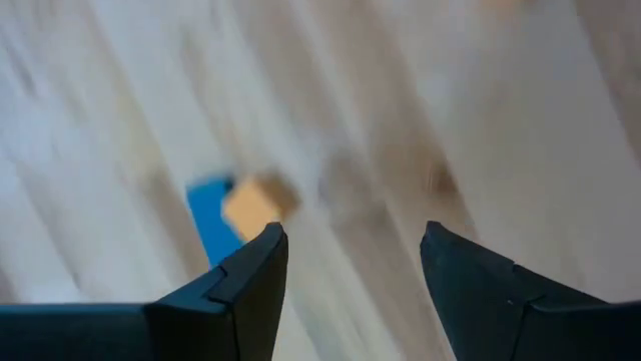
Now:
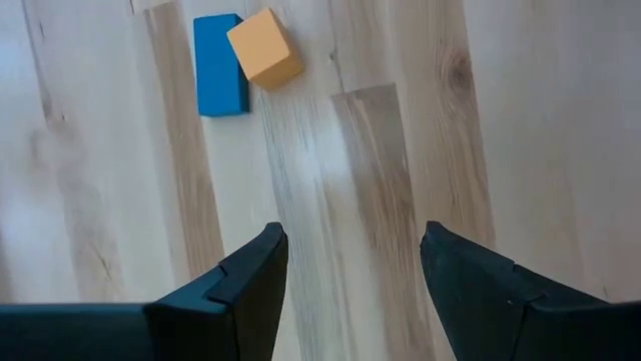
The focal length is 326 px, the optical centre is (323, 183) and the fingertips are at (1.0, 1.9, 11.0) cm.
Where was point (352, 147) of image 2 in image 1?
[355, 260]
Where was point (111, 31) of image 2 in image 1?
[114, 206]
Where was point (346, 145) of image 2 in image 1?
[350, 260]
